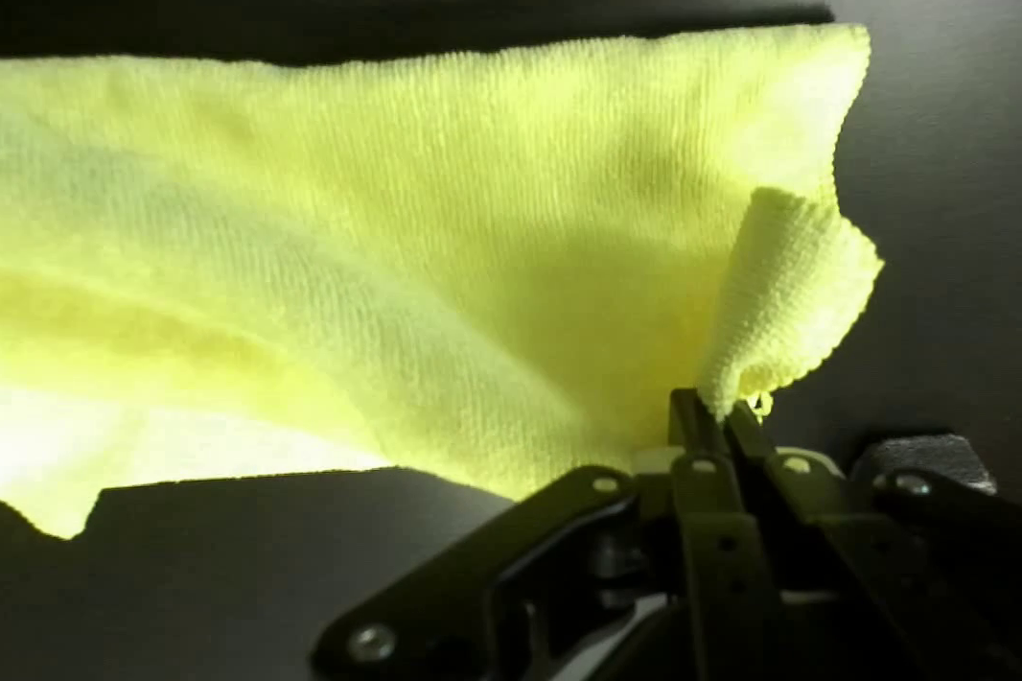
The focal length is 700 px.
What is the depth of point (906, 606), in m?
0.09
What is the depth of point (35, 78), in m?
0.16
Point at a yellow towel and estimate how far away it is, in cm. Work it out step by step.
Position in the image: (355, 265)
Edges: (409, 60), (426, 470)
Span in the image = √((426 − 409)² + (470 − 60)²) = 410 px
Real span ≈ 10.4 cm
Depth = focal length × real span / span in the image = 700 × 10.4 / 410 = 17.8 cm
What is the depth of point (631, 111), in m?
0.19
